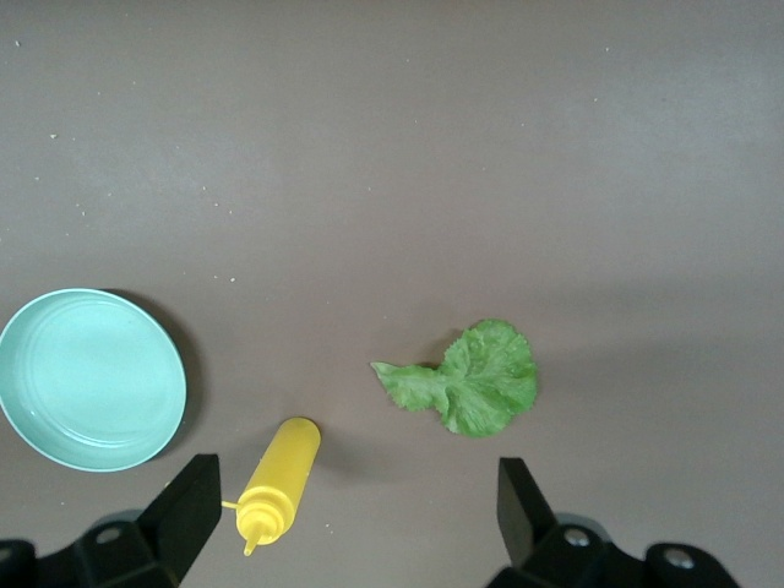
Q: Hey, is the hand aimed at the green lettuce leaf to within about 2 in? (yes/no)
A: No
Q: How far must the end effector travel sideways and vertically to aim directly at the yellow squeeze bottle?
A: Slide 3.5 in left and 5.0 in down.
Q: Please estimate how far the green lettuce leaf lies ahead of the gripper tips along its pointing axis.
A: Estimated 12.7 in.
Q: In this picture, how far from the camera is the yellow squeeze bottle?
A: Roughly 14.6 in.
